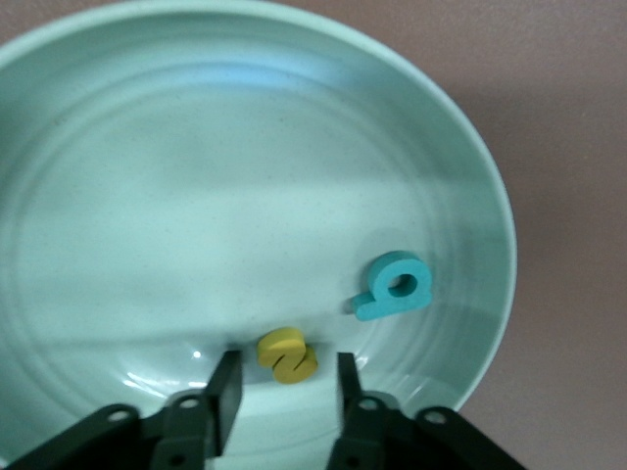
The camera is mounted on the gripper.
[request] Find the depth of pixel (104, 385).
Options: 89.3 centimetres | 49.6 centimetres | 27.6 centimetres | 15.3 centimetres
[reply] 15.3 centimetres
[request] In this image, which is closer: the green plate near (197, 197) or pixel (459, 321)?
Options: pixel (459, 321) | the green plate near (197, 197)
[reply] the green plate near (197, 197)
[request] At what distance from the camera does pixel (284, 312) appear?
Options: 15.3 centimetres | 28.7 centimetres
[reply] 15.3 centimetres
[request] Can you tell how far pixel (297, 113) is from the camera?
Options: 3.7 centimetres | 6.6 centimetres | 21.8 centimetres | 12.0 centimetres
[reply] 12.0 centimetres
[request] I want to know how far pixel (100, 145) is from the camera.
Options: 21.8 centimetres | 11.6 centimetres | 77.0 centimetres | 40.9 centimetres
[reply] 11.6 centimetres
